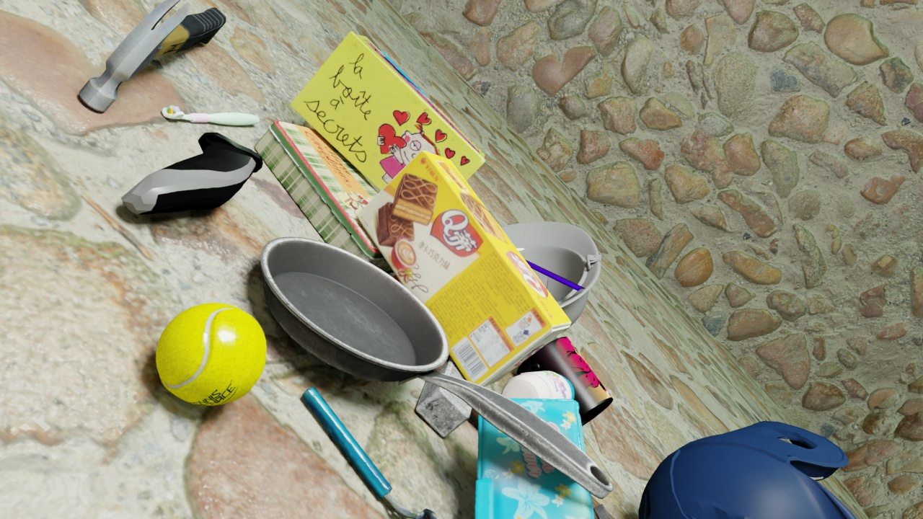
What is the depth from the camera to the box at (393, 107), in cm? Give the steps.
Opposite edges: (336, 47), (470, 177)
Real size across the line of sight ≈ 23.3 cm
Size in the image = √((470 - 336)² + (177 - 47)²) = 187 px
Focal length ≈ 660 px
Depth = focal length × real size / size in the image = 660 × 23.3 / 187 = 82.2 cm
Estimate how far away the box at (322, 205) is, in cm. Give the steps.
Opposite edges: (260, 139), (390, 270)
Real size across the line of sight ≈ 21.8 cm
Size in the image = √((390 - 260)² + (270 - 139)²) = 185 px
Depth = focal length × real size / size in the image = 660 × 21.8 / 185 = 77.8 cm
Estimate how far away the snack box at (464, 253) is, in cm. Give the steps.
Opposite edges: (393, 179), (525, 359)
Real size across the line of sight ≈ 23.2 cm
Size in the image = √((525 - 393)² + (359 - 179)²) = 223 px
Depth = focal length × real size / size in the image = 660 × 23.2 / 223 = 68.7 cm
